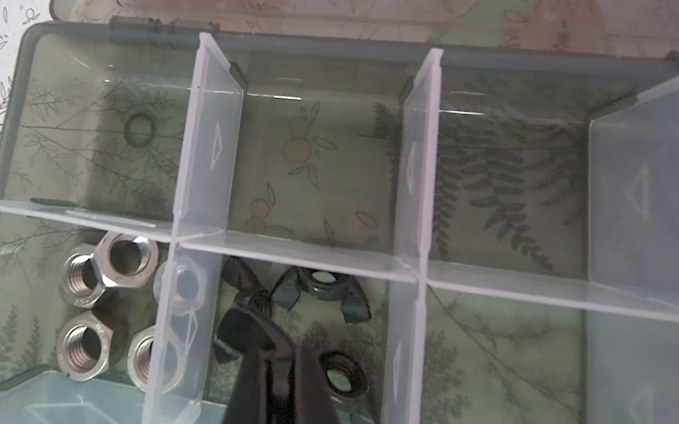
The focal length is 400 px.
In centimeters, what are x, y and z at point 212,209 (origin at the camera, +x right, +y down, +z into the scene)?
(-4.9, -0.1, 14.9)

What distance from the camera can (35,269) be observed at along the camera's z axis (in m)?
0.15

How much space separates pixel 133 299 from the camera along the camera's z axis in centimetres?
17.0

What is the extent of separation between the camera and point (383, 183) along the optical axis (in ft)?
0.58

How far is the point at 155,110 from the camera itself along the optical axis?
17.5 cm

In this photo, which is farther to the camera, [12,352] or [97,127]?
[97,127]

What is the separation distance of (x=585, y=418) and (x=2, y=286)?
21.9cm

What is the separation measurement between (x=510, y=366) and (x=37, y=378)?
0.19m

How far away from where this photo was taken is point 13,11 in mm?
177

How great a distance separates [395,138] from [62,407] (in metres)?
0.16

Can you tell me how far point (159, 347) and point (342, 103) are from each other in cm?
11.4

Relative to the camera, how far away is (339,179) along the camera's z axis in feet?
0.58

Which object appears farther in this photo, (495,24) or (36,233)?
(495,24)

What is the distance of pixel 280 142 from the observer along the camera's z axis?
175 millimetres

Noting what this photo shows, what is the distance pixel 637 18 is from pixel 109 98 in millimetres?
237

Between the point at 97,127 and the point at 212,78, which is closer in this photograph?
the point at 212,78

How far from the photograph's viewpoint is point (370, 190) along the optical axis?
0.576ft

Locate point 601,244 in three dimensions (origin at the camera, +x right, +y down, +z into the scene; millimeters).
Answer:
(95, 9, 167)

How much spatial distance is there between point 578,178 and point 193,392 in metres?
0.17

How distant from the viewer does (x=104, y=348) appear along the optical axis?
0.522 ft

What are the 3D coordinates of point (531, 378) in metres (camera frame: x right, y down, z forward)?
(0.071, 0.057, 0.176)
